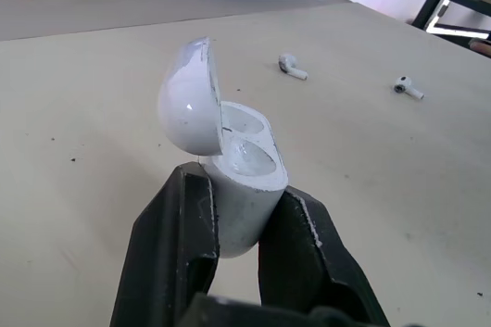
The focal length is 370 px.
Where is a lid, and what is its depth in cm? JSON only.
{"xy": [189, 109], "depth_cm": 7.0}
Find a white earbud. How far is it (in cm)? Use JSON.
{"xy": [288, 62], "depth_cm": 31.9}
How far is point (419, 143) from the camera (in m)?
0.28
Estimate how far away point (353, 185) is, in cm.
21.2
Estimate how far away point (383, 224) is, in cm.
19.3
